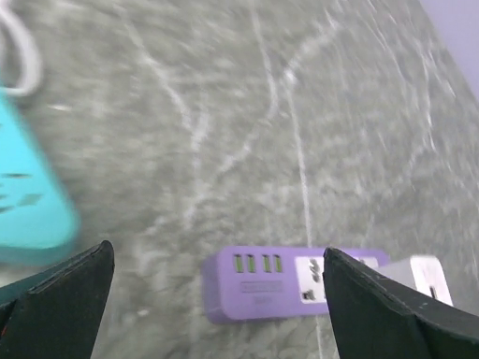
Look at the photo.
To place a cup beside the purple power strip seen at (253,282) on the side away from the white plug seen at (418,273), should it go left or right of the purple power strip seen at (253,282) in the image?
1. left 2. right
1
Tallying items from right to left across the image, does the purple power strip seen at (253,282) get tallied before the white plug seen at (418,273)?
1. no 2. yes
1
